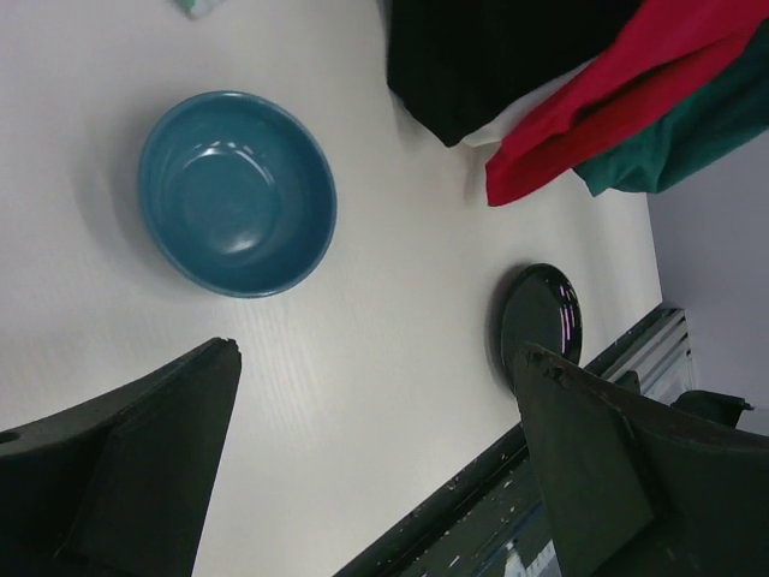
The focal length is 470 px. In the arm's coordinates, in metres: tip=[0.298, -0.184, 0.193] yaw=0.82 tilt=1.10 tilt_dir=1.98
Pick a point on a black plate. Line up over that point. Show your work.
Black plate: pixel (541, 319)
Going straight down, the gripper lands at: (199, 338)
Error right in the image ≈ 0.354 m
Error up in the image ≈ 0.015 m
Image right, in the arm's axes = (cos(yaw), sin(yaw)) = (cos(0.82), sin(0.82)) = (0.682, 0.731)
Image up, in the arm's axes = (-sin(yaw), cos(yaw)) = (-0.731, 0.682)
Move = error right × image right + error up × image up = 0.354 × (0.682, 0.731) + 0.015 × (-0.731, 0.682) = (0.230, 0.269) m
Target = tip + move = (0.298, -0.184) + (0.230, 0.269) = (0.528, 0.085) m
Distance to move = √(0.230² + 0.269²) = 0.354 m
Lined up before moving (within 0.02 m)? 0.354 ≥ 0.02, so no
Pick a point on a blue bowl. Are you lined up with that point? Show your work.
Blue bowl: pixel (237, 192)
Going straight down, the gripper lands at: (199, 338)
Error right in the image ≈ 0.018 m
Error up in the image ≈ 0.092 m
Image right, in the arm's axes = (cos(yaw), sin(yaw)) = (cos(0.82), sin(0.82)) = (0.682, 0.731)
Image up, in the arm's axes = (-sin(yaw), cos(yaw)) = (-0.731, 0.682)
Move = error right × image right + error up × image up = 0.018 × (0.682, 0.731) + 0.092 × (-0.731, 0.682) = (-0.055, 0.076) m
Target = tip + move = (0.298, -0.184) + (-0.055, 0.076) = (0.243, -0.108) m
Distance to move = √((-0.055)² + 0.076²) = 0.094 m
Lined up (within 0.02 m)? 0.094 ≥ 0.02, so no
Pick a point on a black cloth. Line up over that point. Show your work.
Black cloth: pixel (481, 60)
Going straight down, the gripper lands at: (199, 338)
Error right in the image ≈ 0.193 m
Error up in the image ≈ 0.220 m
Image right, in the arm's axes = (cos(yaw), sin(yaw)) = (cos(0.82), sin(0.82)) = (0.682, 0.731)
Image up, in the arm's axes = (-sin(yaw), cos(yaw)) = (-0.731, 0.682)
Move = error right × image right + error up × image up = 0.193 × (0.682, 0.731) + 0.220 × (-0.731, 0.682) = (-0.029, 0.291) m
Target = tip + move = (0.298, -0.184) + (-0.029, 0.291) = (0.269, 0.107) m
Distance to move = √((-0.029)² + 0.291²) = 0.292 m
Lined up before moving (within 0.02 m)? 0.292 ≥ 0.02, so no
